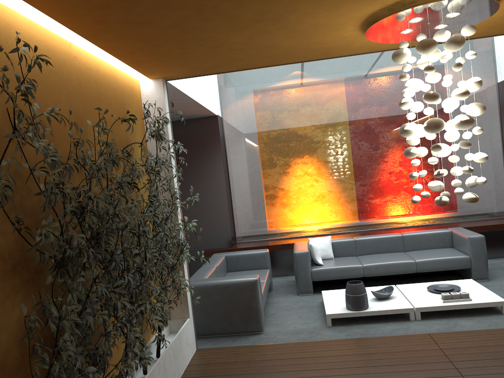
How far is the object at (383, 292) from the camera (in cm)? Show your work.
Edge pixels: (373, 294), (393, 288)
Actual size ≈ 27.3 cm
Size in the image = sqrt((393 - 373)^2 + (294 - 288)^2) = 21 px
Focal length ≈ 440 px
Distance = focal length * actual size / size in the image = 440 * 27.3 / 21 = 572.0 cm
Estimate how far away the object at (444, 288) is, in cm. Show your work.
Edge pixels: (433, 288), (454, 288)
Actual size ≈ 25.5 cm
Size in the image = 454 - 433 = 21 px
Distance = focal length * actual size / size in the image = 440 * 25.5 / 21 = 534.3 cm
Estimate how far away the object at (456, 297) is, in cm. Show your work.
Edge pixels: (441, 298), (469, 296)
Actual size ≈ 33.1 cm
Size in the image = sqrt((469 - 441)^2 + (298 - 296)^2) = 28 px
Distance = focal length * actual size / size in the image = 440 * 33.1 / 28 = 520.1 cm
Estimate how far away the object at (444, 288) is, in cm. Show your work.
Edge pixels: (427, 288), (460, 288)
Actual size ≈ 42.8 cm
Size in the image = 460 - 427 = 33 px
Distance = focal length * actual size / size in the image = 440 * 42.8 / 33 = 570.7 cm
